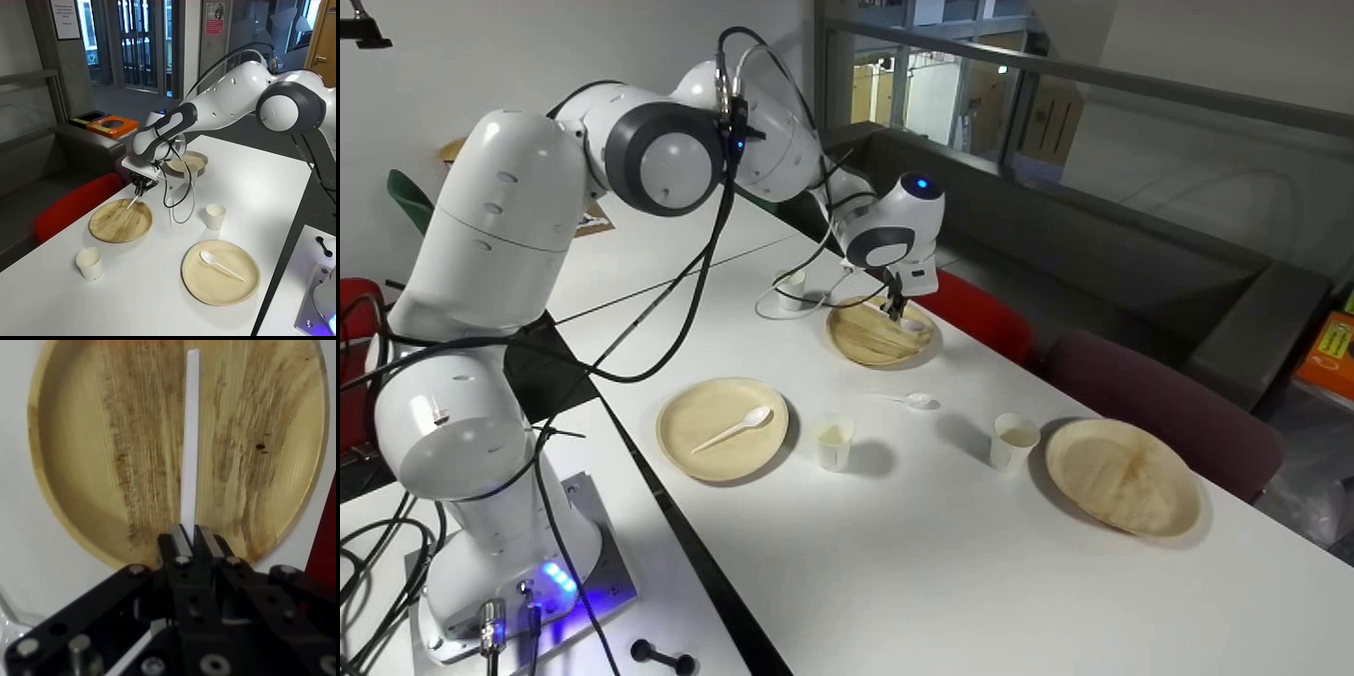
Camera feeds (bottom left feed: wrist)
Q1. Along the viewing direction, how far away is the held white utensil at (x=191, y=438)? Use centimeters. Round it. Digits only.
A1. 17

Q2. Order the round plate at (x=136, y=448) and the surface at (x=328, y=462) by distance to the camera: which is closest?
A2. round plate at (x=136, y=448)

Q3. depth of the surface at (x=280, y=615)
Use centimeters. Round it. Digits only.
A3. 9

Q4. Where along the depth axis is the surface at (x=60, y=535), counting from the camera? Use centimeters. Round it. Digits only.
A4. 25

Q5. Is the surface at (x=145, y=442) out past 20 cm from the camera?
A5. Yes.

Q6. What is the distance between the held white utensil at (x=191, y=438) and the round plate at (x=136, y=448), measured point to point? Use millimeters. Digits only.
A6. 103

